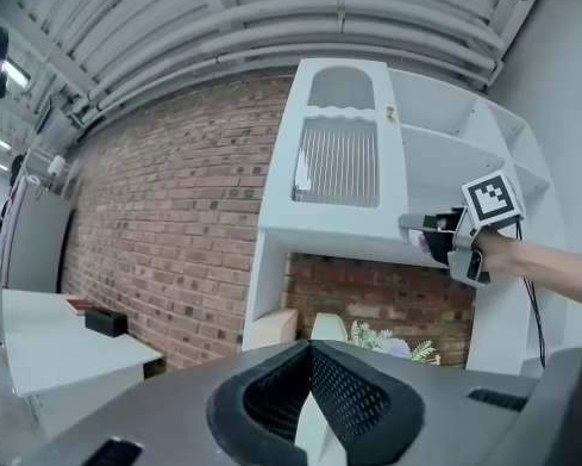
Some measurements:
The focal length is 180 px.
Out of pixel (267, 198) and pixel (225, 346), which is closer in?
Pixel (267, 198)

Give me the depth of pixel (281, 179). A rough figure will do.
39 centimetres

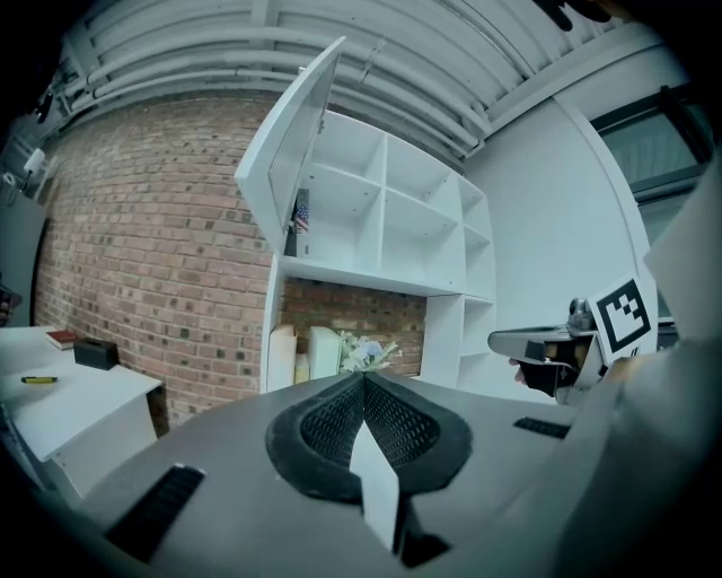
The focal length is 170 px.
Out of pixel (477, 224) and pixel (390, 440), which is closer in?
Pixel (390, 440)

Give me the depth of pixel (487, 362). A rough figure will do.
72 centimetres

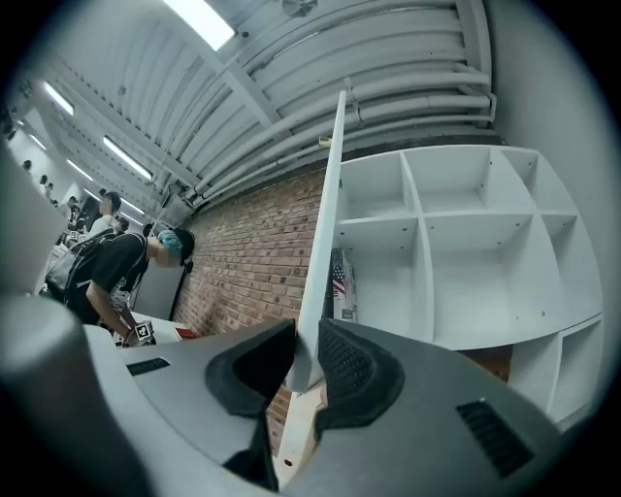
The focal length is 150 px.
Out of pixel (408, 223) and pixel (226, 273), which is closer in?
Pixel (408, 223)

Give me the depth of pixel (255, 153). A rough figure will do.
159 centimetres

